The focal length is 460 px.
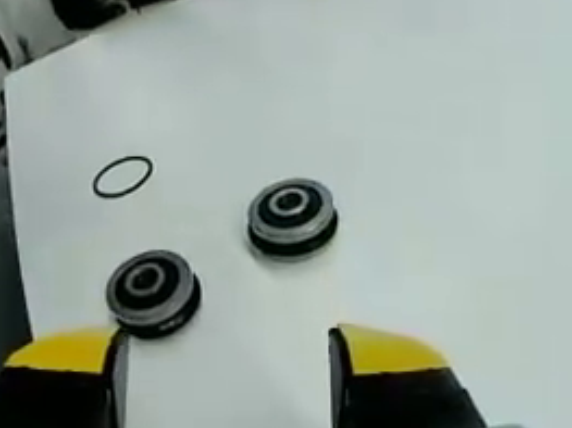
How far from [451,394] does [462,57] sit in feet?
1.051

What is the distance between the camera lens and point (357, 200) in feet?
0.795

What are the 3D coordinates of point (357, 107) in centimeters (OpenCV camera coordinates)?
(5.1, -7.2, 31.0)

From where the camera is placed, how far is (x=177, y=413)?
16.8 cm

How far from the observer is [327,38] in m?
0.413

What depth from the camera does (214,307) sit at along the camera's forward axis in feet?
0.679

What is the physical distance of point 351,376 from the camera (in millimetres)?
89

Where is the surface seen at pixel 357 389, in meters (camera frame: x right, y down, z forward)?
(0.015, 0.035, 0.085)

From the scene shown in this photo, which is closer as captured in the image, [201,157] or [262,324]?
[262,324]

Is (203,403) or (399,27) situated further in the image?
(399,27)

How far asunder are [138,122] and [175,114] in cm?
3.2

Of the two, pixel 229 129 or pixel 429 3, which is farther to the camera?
pixel 429 3

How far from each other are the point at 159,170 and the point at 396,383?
9.70 inches

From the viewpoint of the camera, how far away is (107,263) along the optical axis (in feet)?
0.783

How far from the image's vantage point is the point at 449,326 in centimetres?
17.7

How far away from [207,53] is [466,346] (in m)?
0.380

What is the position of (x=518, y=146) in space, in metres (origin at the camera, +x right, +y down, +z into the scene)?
(0.138, -0.032, 0.245)

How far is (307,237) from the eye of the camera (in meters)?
0.210

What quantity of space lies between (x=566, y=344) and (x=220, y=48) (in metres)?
0.405

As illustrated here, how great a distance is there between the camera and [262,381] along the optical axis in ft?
0.574

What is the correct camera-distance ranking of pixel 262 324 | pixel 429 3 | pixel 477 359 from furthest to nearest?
1. pixel 429 3
2. pixel 262 324
3. pixel 477 359

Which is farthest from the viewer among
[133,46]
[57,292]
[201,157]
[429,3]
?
[133,46]

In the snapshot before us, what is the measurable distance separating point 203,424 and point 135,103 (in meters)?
0.302
